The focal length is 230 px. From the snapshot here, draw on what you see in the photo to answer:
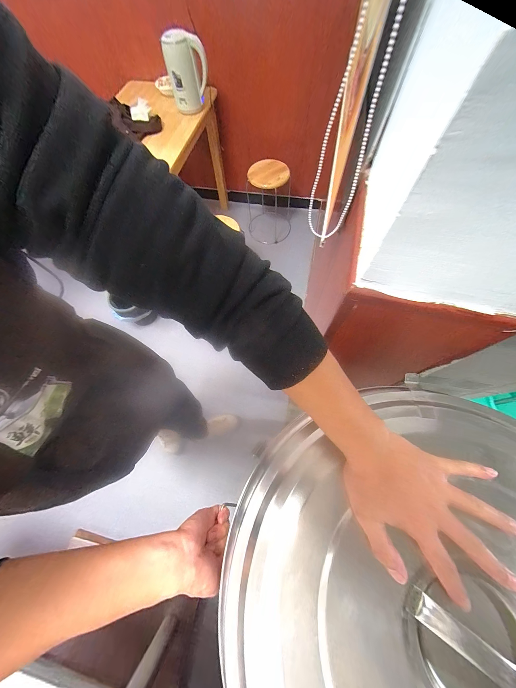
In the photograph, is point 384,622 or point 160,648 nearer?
point 384,622

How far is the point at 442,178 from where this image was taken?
22.0 centimetres

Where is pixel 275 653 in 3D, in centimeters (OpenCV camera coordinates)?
(1.9, 33.4, 24.8)

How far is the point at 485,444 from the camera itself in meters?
0.300

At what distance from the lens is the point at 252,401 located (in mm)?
1418

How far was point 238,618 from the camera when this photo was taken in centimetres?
27.3

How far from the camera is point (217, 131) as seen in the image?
151.0cm

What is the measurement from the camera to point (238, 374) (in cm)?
146.0

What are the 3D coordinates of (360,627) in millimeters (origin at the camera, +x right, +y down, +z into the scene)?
(109, 300, 243)

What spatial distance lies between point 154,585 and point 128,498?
46.62 inches

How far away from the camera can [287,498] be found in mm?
311

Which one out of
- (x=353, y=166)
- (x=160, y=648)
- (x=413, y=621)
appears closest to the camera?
(x=413, y=621)

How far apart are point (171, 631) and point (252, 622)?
1.210m

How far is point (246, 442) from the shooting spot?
1354 mm

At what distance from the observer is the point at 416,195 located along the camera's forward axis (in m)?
0.239

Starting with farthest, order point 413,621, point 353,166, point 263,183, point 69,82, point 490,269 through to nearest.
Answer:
1. point 263,183
2. point 353,166
3. point 490,269
4. point 413,621
5. point 69,82

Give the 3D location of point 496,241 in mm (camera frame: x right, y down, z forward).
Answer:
(273, -117, 263)

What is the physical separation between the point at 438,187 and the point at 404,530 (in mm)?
364

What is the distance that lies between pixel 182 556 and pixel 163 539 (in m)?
0.033

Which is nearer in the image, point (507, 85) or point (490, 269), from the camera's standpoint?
point (507, 85)

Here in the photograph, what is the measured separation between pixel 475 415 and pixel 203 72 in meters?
1.670

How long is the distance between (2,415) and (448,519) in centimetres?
48.9
